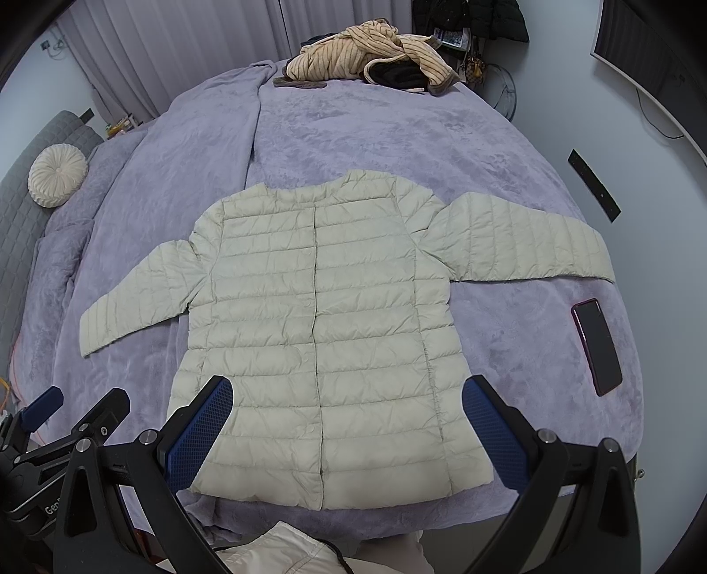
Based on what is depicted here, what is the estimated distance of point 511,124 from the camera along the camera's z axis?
580 mm

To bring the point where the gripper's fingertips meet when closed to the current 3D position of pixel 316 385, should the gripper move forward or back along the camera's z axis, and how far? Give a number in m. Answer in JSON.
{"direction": "forward", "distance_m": 0.205}

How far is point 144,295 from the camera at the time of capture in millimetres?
428

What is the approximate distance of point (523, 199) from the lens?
1.414ft

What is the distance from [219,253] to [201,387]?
24.4 cm

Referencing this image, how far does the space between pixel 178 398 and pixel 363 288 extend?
321mm

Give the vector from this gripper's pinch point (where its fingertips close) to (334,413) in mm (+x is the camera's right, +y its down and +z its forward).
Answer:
(-15, 103, 188)

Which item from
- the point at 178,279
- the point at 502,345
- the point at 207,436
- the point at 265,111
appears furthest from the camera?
the point at 265,111

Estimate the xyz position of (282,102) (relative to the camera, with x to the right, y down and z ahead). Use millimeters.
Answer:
(-218, -681, 728)

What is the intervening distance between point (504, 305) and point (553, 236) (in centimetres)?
17.7

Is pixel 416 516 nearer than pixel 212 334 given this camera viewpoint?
Yes

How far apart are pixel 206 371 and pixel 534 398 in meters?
0.47

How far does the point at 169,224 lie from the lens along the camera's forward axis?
0.52 meters

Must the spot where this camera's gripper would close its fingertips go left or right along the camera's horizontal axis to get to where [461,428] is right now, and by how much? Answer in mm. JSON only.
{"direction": "right", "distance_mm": 142}

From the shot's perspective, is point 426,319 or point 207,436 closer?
point 207,436

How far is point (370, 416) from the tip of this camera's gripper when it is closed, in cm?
21.1

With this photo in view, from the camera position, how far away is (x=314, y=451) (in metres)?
0.29

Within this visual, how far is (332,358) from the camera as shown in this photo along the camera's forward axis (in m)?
0.35

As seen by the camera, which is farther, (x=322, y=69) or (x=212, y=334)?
(x=322, y=69)

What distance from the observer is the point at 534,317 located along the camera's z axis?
1.146ft

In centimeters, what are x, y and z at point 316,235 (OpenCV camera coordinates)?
(-5.0, -11.2, 45.4)

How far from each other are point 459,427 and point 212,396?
0.979 feet

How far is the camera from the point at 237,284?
1.376 feet

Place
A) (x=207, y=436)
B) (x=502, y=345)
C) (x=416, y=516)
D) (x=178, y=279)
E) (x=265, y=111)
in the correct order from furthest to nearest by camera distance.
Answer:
1. (x=265, y=111)
2. (x=178, y=279)
3. (x=502, y=345)
4. (x=416, y=516)
5. (x=207, y=436)

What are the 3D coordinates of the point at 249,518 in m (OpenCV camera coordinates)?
(-0.140, 0.318, 0.284)

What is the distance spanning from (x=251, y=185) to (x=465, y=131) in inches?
21.73

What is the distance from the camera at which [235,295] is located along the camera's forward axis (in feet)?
1.34
